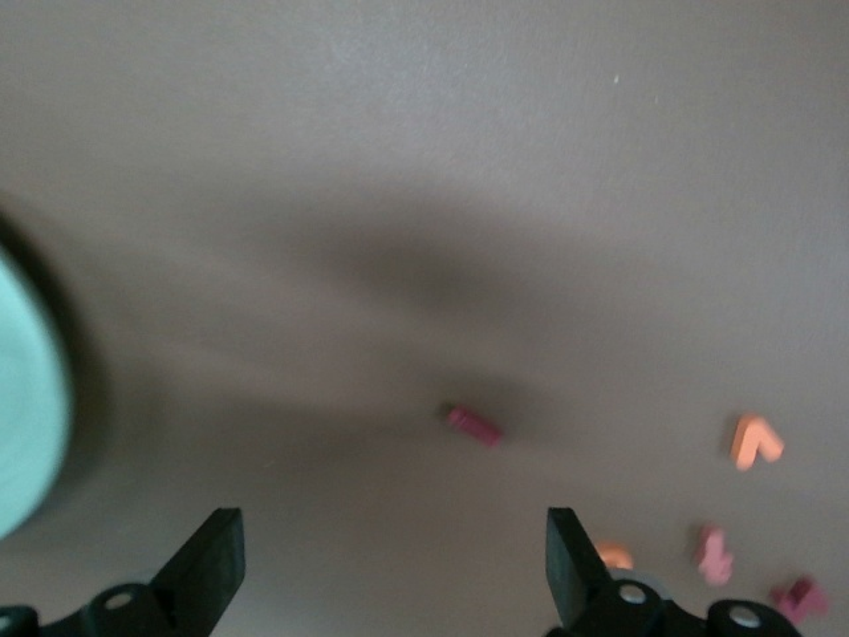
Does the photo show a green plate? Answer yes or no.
Yes.
